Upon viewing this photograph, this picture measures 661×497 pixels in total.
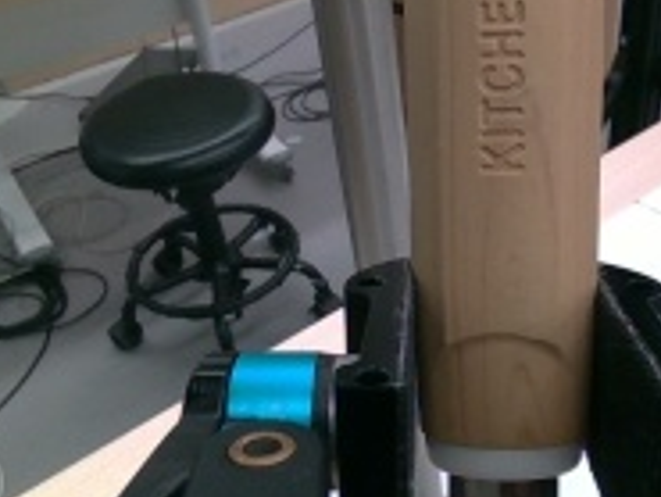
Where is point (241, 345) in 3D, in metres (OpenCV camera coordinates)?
(-0.161, 0.180, 1.464)

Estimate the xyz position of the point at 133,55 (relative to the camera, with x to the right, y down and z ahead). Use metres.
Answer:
(-0.584, -0.582, 2.473)

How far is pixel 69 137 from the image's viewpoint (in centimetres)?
218.9

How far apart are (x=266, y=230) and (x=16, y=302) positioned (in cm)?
52.4

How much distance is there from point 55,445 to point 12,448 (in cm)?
7.4

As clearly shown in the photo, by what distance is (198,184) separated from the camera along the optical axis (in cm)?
121.2

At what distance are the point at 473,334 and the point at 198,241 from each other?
4.358 feet

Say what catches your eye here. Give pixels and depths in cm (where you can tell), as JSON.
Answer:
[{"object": "handle", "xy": [502, 130], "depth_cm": 8.8}, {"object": "pole", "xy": [359, 58]}]

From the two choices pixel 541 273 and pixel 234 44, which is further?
pixel 234 44

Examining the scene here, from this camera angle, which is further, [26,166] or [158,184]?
[26,166]

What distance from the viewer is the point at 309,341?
1.871 feet

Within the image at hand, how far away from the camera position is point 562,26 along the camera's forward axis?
87 mm

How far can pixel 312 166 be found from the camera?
189.6 cm

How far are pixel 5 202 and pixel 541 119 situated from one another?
1.83 meters

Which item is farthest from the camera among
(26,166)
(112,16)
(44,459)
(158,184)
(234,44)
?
(234,44)

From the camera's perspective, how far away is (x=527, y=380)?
91mm

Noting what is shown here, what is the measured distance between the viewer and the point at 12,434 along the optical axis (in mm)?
1398

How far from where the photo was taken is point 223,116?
1.25 meters
